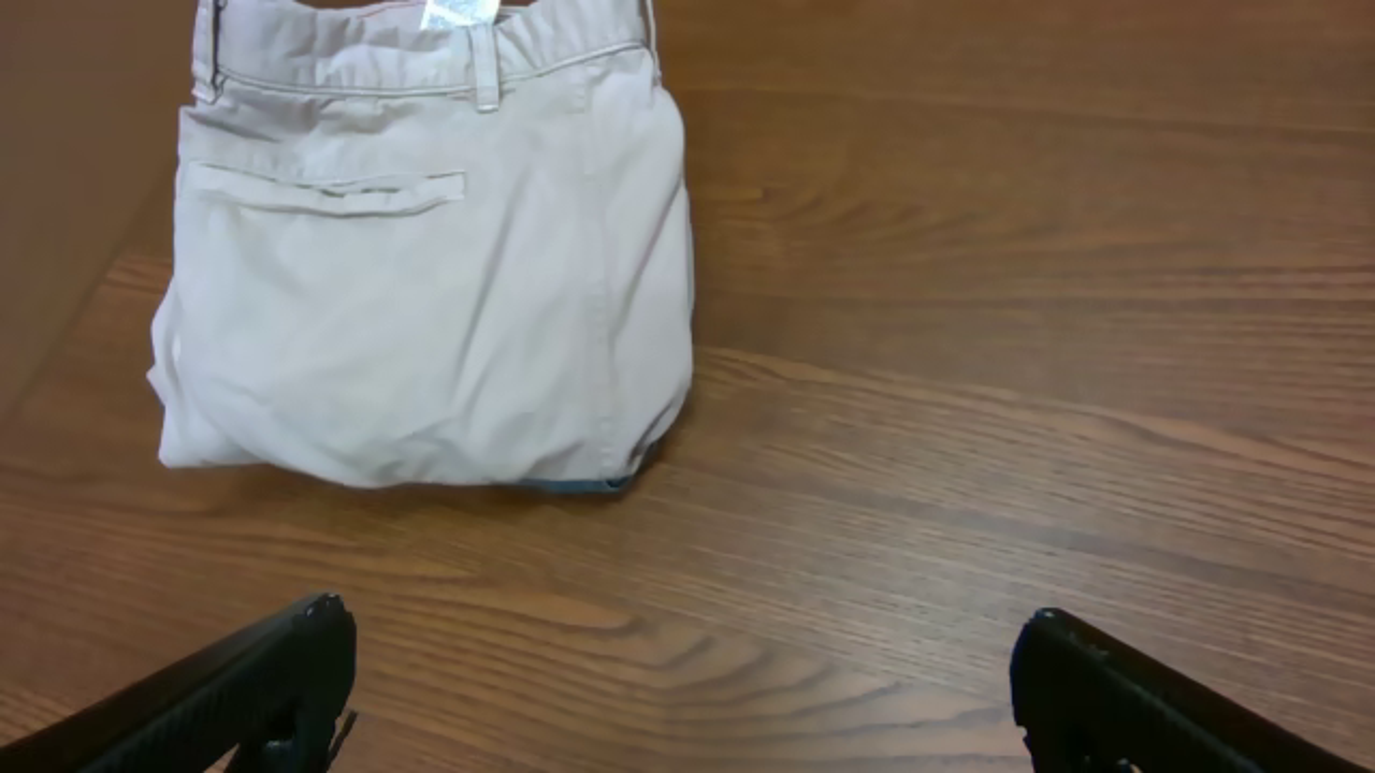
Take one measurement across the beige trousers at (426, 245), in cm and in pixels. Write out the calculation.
Physical span ≈ 24.7 cm
Opposite edges: (175, 245), (692, 245)
Span in pixels = 692 - 175 = 517 px
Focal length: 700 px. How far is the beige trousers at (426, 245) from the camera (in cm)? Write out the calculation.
Depth = focal length · physical span / span in pixels = 700 · 24.7 / 517 = 33.4 cm
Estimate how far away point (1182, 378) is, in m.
0.376
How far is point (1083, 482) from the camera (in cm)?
36.1
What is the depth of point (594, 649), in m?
0.358
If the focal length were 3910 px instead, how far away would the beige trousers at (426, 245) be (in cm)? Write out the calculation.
Depth = focal length · physical span / span in pixels = 3910 · 24.7 / 517 = 186.8 cm
